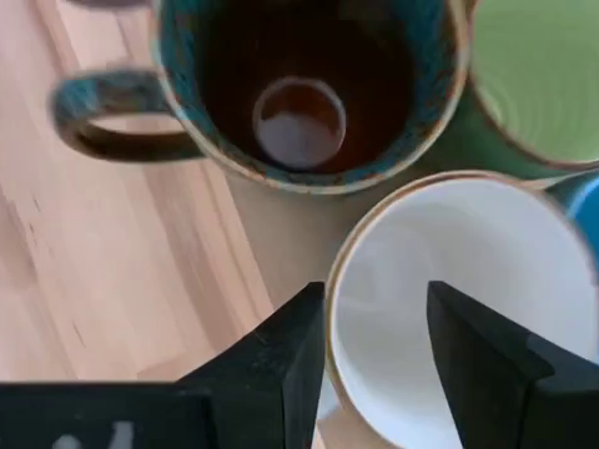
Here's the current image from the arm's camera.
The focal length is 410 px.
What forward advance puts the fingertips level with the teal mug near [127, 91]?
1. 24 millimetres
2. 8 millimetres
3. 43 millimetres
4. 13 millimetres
3. 43 millimetres
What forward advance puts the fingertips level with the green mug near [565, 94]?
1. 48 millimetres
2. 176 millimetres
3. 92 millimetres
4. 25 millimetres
3. 92 millimetres
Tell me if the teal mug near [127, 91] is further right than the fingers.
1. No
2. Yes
1. No
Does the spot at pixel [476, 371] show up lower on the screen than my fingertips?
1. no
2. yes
2. yes
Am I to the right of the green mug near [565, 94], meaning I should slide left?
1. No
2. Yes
1. No
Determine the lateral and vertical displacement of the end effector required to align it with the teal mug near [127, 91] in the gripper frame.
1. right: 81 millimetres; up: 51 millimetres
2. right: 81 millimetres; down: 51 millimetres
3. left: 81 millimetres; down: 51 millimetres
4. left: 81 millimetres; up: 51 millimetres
4. left: 81 millimetres; up: 51 millimetres
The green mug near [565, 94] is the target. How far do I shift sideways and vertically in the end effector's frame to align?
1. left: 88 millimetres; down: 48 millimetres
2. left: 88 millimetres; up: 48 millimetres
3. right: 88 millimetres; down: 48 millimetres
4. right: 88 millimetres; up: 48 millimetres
4. right: 88 millimetres; up: 48 millimetres
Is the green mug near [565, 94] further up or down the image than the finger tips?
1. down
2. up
2. up
